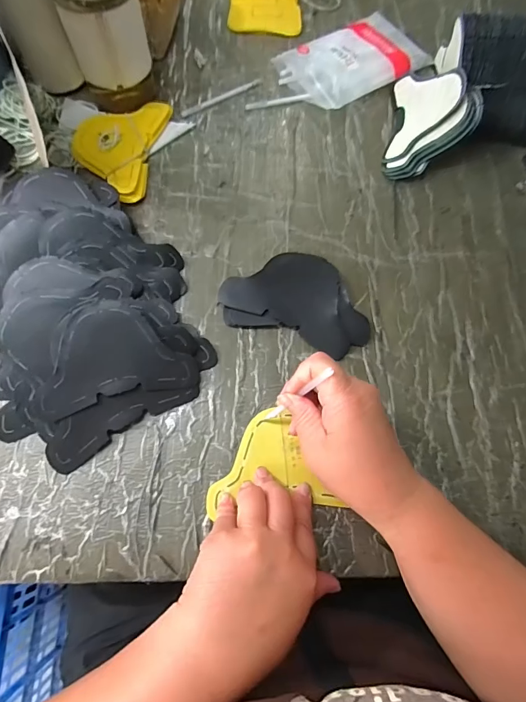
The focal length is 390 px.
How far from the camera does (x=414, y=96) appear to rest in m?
0.467

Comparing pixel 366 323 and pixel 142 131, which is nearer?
pixel 366 323

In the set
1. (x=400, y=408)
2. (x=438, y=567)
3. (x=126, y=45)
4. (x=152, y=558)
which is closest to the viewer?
(x=438, y=567)

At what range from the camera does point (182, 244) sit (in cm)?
41.8

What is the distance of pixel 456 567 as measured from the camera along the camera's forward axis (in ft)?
0.829

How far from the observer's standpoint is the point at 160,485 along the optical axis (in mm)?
335

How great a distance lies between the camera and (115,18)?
0.383m

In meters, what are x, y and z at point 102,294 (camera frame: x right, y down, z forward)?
(-0.145, -0.051, 0.355)

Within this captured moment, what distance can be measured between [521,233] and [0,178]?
0.568 metres

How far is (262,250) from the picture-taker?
1.370 feet

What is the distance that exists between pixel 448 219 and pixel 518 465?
0.862ft

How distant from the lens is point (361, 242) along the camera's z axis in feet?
1.397

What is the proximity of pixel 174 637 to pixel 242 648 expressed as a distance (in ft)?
0.139

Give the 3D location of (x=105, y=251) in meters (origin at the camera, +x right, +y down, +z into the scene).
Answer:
(-0.152, -0.096, 0.380)

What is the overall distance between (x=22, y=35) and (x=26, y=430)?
41.6cm

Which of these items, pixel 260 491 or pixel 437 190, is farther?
pixel 437 190

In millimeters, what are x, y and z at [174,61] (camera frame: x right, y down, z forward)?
(-113, -370, 504)

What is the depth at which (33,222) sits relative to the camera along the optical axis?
1.217 feet

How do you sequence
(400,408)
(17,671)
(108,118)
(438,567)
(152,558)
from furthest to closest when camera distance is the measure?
(17,671) > (108,118) > (400,408) > (152,558) > (438,567)

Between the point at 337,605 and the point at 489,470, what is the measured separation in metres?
0.186

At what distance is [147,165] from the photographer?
442 mm

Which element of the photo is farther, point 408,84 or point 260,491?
point 408,84

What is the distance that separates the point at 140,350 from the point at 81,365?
0.050 metres
